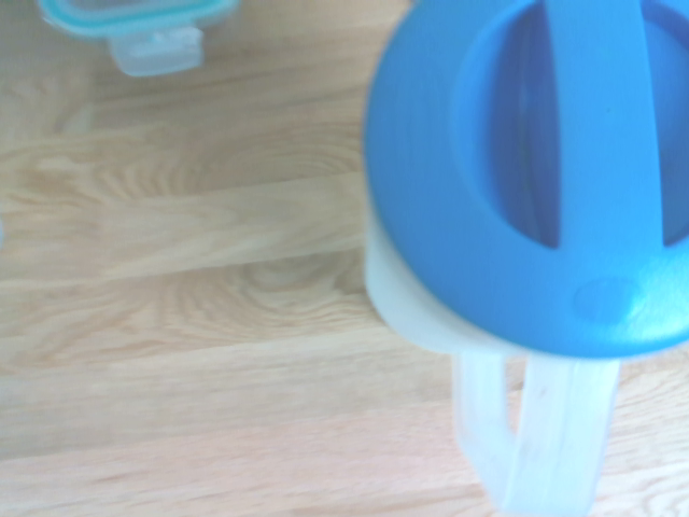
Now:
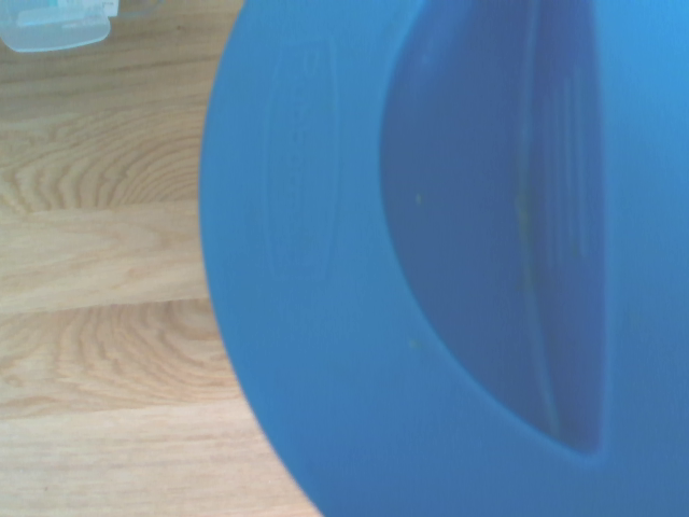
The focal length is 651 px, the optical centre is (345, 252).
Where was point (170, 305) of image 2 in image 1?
[248, 266]
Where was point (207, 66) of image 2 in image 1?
[266, 81]
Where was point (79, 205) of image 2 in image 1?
[173, 192]
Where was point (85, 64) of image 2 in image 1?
[171, 82]
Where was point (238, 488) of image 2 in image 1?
[308, 404]
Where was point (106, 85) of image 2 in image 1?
[188, 98]
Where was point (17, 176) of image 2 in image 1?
[122, 171]
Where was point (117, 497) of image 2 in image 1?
[215, 414]
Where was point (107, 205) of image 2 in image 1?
[195, 191]
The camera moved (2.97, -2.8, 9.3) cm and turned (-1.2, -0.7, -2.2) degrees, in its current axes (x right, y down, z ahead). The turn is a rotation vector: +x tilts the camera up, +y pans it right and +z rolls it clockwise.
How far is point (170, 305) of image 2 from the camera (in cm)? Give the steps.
Match in image 1: (248, 266)
Lens distortion: small
With the camera's turn undone = (248, 266) rotated by (1.2, 0.7, 2.2) degrees = (256, 249)
Parallax in x = 256 − 170 = 86 px
Pixels from centre = 256 − 345 = -89 px
Depth = (focal length × move right − pixels from centre × move ahead) / parallax = (651 × 2.97 − (-89) × 9.3) / 86 = (1933.47 − (-827.7)) / 86 = 2761.17 / 86 = 32.1 cm
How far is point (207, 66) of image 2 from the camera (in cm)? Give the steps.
Match in image 1: (266, 81)
Lens distortion: small
With the camera's turn undone = (266, 81) rotated by (1.2, 0.7, 2.2) degrees = (281, 64)
Parallax in x = 281 − 207 = 74 px
Pixels from centre = 281 − 345 = -64 px
Depth = (focal length × move right − pixels from centre × move ahead) / parallax = (651 × 2.97 − (-64) × 9.3) / 74 = (1933.47 − (-595.2)) / 74 = 2528.67 / 74 = 34.2 cm
